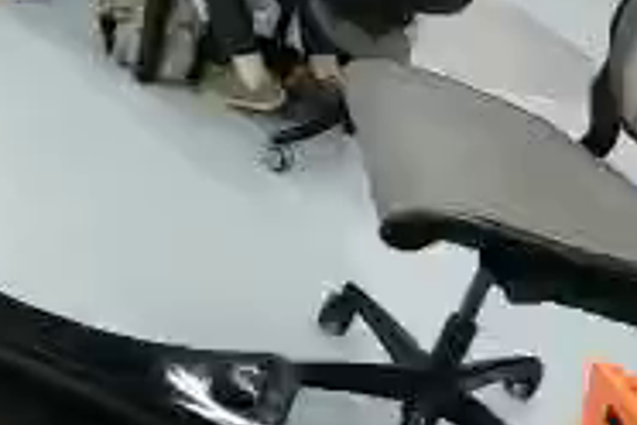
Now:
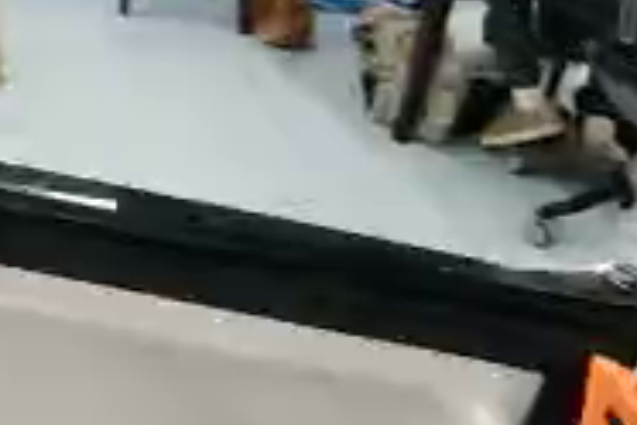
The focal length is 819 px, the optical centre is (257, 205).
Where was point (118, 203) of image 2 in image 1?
moved
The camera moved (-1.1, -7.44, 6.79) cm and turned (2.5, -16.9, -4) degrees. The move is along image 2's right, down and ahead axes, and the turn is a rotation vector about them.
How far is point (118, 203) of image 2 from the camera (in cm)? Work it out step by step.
Same point in image 1: it moved, so can't triangulate
Depth ≈ 28.4 cm
